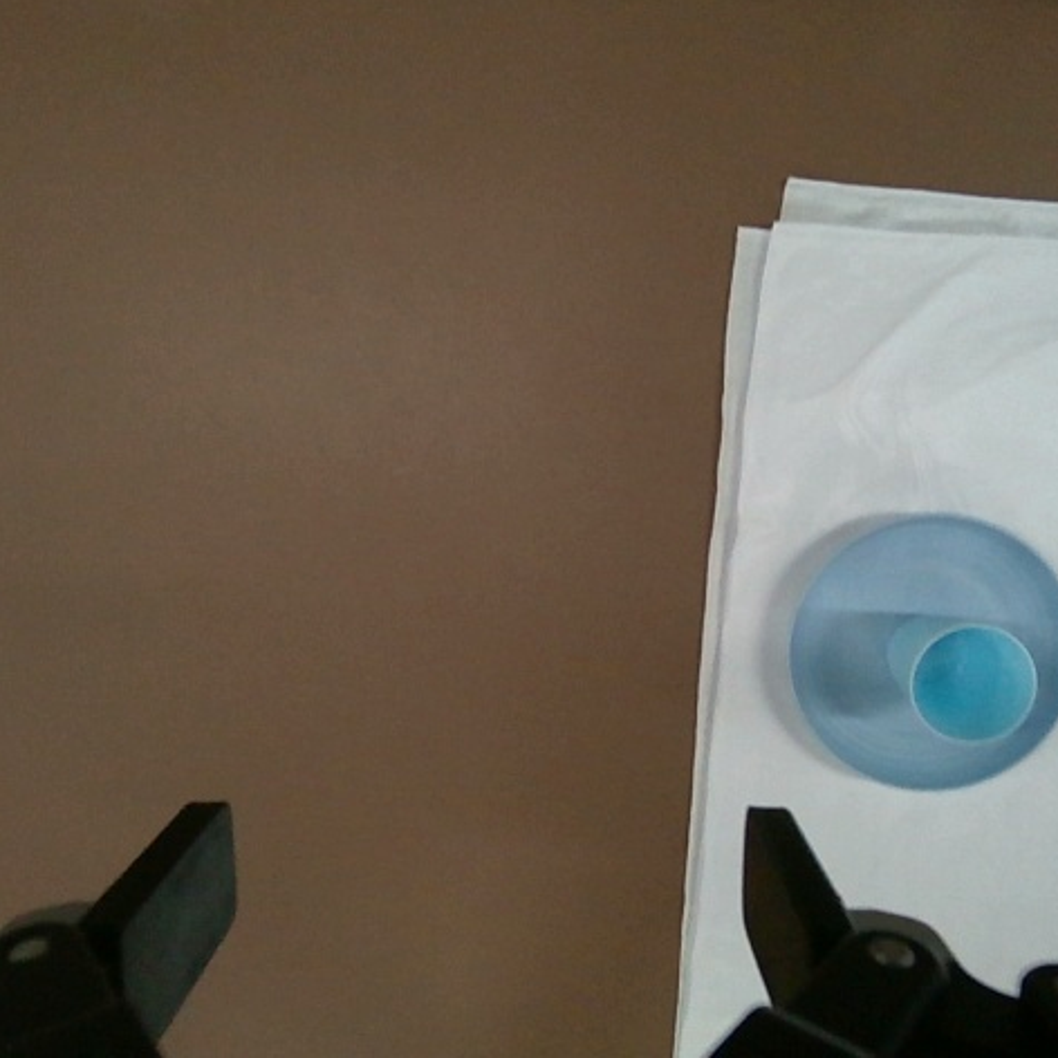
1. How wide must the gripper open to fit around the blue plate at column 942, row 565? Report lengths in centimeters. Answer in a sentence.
The breadth of the blue plate at column 942, row 565 is about 19.8 cm.
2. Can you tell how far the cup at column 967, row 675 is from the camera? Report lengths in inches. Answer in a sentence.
The estimated depth of the cup at column 967, row 675 from the camera is 23.3 in.
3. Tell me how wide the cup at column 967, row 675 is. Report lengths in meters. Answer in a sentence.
A gripper closing on the cup at column 967, row 675 needs an opening of about 0.096 m.
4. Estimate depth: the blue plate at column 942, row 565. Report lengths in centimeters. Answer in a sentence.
The blue plate at column 942, row 565 has a depth from the camera of 61.5 cm.
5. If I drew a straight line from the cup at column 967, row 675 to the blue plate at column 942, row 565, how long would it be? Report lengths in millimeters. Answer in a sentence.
The cup at column 967, row 675 and the blue plate at column 942, row 565 are 78 mm apart.
